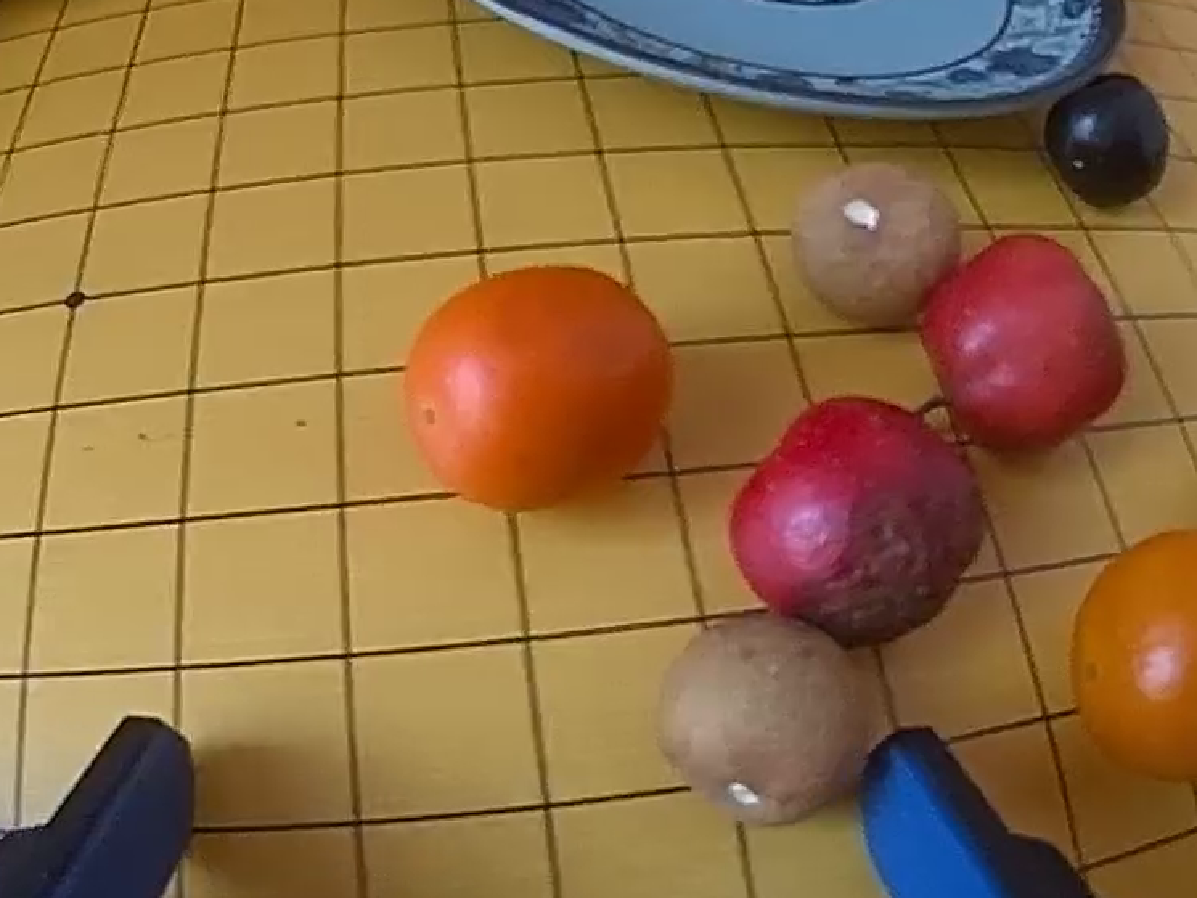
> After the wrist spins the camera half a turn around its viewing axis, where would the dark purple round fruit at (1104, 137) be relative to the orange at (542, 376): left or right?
left
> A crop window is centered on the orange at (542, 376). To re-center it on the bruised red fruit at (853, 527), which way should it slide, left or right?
right
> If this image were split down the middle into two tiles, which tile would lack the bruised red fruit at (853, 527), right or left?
left
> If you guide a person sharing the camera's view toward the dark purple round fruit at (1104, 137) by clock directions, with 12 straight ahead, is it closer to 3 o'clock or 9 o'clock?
3 o'clock
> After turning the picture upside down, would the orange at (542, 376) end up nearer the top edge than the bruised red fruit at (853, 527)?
no
